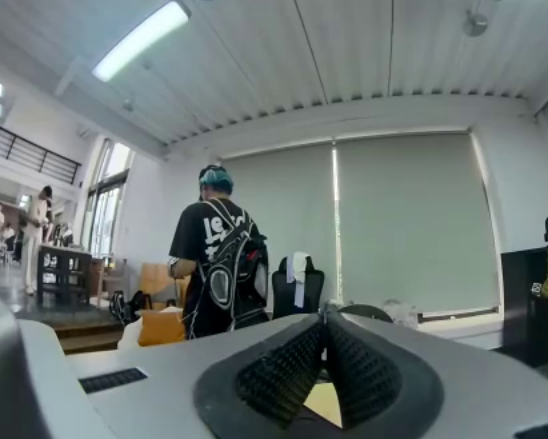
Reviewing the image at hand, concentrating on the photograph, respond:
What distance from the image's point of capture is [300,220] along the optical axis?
2.626 m

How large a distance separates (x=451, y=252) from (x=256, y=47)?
10.319 feet

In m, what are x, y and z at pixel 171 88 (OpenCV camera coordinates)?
(-1.399, -1.642, 2.311)

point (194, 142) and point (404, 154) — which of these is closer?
point (404, 154)

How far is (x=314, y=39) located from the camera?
153.5 cm

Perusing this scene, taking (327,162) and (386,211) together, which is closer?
(386,211)

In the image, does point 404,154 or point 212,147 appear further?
point 212,147

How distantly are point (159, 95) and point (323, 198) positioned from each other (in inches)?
103.72

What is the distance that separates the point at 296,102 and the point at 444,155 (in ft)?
6.927

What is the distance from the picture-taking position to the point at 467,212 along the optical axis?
173.8 cm

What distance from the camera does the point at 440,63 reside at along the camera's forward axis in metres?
1.358

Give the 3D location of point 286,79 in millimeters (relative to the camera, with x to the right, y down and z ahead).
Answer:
(74, -1634, 2091)

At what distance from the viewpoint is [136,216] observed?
382.8 centimetres

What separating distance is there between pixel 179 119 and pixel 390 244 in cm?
351.0

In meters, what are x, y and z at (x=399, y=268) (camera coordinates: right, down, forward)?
(1.433, 0.598, 2.021)

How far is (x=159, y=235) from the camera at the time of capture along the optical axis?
11.273ft

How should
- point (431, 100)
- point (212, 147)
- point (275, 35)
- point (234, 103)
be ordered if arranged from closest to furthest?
1. point (275, 35)
2. point (431, 100)
3. point (234, 103)
4. point (212, 147)

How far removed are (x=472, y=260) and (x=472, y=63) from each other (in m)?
2.350

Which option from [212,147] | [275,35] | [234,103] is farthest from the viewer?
[212,147]

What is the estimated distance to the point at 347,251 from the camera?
7.611 ft

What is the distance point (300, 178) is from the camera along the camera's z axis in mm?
2725

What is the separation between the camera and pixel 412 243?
78.65 inches

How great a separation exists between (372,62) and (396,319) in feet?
9.264
